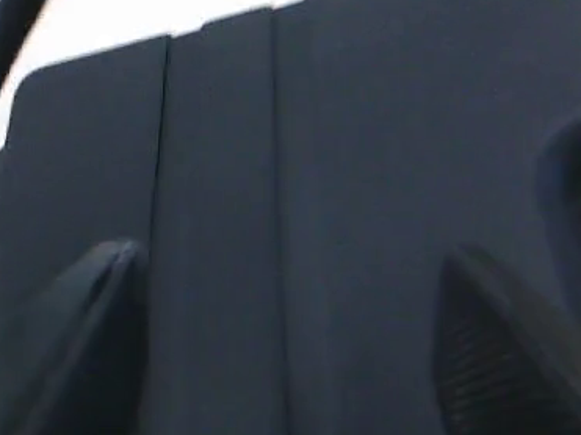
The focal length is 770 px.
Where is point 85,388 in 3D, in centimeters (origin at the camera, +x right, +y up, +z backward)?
(-2.4, -2.0, -9.3)

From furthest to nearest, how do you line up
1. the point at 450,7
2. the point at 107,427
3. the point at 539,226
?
1. the point at 450,7
2. the point at 539,226
3. the point at 107,427

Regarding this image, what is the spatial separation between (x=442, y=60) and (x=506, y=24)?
0.80 inches

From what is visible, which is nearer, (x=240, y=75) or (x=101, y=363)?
(x=101, y=363)

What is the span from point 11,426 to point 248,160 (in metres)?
0.151

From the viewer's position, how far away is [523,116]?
0.193m

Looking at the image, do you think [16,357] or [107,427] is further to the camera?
[107,427]

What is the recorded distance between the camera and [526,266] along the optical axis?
17.4 centimetres

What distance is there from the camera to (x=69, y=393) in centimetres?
8.7

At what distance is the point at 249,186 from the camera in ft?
0.696

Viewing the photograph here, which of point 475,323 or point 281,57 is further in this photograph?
point 281,57

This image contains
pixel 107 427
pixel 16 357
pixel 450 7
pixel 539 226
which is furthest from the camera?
pixel 450 7

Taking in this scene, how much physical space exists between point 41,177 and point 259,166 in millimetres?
74

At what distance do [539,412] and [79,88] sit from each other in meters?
0.212

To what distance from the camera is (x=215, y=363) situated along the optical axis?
0.625 feet

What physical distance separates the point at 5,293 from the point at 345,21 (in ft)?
0.415

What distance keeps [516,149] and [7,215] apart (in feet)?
0.495

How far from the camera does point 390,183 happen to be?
19.7cm

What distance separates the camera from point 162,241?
21.3 centimetres

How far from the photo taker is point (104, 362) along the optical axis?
0.100 meters

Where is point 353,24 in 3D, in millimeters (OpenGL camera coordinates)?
(19, 58, -229)

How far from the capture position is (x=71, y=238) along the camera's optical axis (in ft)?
0.738

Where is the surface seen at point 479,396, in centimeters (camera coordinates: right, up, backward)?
(2.4, -2.2, -10.0)
